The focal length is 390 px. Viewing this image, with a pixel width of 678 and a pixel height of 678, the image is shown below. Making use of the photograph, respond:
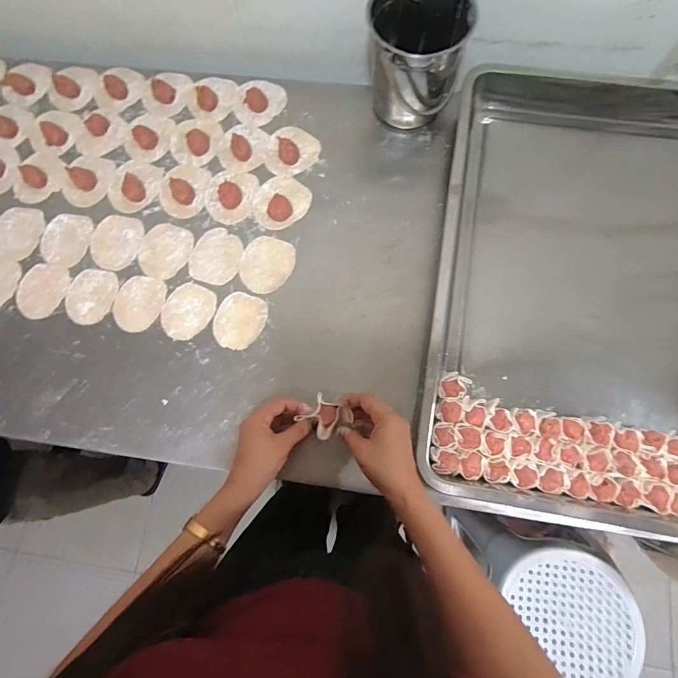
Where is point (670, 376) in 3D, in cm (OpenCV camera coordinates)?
(42.3, 4.8, 49.6)

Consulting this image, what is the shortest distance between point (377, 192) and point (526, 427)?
14.84 inches

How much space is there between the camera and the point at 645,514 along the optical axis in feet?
1.420

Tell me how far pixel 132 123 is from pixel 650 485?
0.853 metres

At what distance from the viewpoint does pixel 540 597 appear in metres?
0.740

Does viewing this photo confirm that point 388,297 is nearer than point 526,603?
Yes

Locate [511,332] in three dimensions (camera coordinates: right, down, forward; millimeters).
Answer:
(234, -8, 526)

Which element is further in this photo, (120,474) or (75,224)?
(120,474)

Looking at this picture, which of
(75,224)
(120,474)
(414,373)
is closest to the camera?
(414,373)

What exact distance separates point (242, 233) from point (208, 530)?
38.6cm

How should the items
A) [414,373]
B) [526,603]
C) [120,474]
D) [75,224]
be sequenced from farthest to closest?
[120,474], [526,603], [75,224], [414,373]

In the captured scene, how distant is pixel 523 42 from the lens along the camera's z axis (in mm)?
562

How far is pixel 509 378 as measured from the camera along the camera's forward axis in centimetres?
50.1

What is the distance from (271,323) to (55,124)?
0.475 metres

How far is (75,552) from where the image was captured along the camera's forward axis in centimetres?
120.9

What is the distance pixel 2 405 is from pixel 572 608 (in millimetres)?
1012

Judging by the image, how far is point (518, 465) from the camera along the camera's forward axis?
17.72 inches

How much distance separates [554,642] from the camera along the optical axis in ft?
2.379

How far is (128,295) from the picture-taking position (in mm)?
550

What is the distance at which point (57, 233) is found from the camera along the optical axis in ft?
1.875

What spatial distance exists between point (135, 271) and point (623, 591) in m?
1.019

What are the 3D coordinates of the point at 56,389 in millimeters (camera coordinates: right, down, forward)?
(-381, 68, 523)

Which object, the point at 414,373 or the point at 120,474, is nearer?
the point at 414,373
